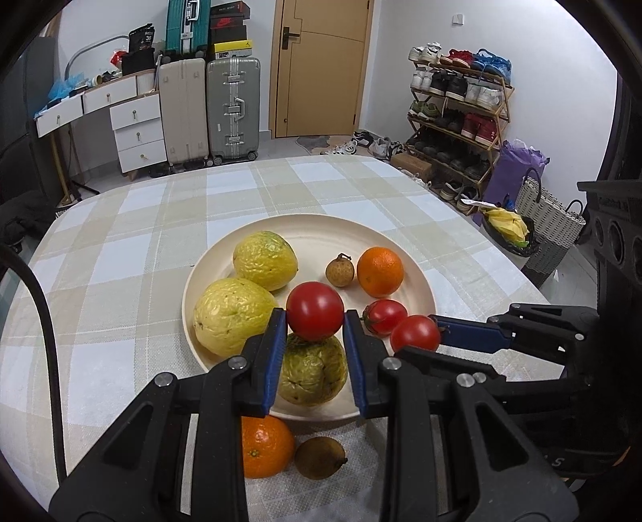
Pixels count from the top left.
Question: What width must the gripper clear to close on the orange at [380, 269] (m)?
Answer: Approx. 0.048 m

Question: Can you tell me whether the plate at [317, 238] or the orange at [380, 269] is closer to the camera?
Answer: The orange

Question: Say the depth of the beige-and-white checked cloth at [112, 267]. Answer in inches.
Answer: Approx. 9.6 in

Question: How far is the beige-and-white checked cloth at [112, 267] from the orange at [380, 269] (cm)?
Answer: Approx. 32.6 cm

